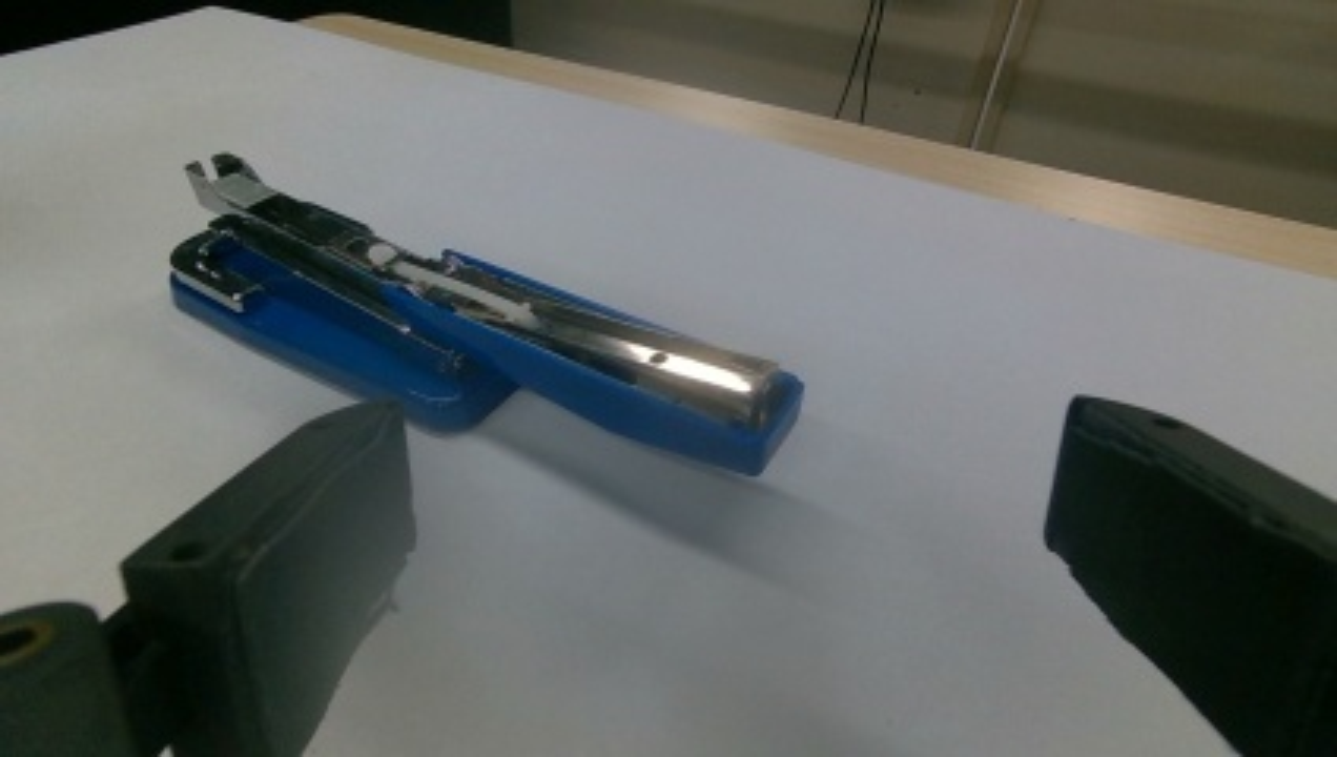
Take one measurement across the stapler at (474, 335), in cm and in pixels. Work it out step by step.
True span: about 4.7 cm
Edge pixels: (438, 431), (500, 269)
Apparent span = sqrt((500 - 438)^2 + (431 - 269)^2) = 173 px
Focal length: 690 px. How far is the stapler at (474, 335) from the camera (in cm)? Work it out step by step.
Depth = focal length * true span / apparent span = 690 * 4.7 / 173 = 18.7 cm
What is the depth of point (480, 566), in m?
0.157
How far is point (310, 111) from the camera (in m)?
0.356
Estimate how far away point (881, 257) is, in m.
0.258
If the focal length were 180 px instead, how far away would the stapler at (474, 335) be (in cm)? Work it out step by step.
Depth = focal length * true span / apparent span = 180 * 4.7 / 173 = 4.9 cm
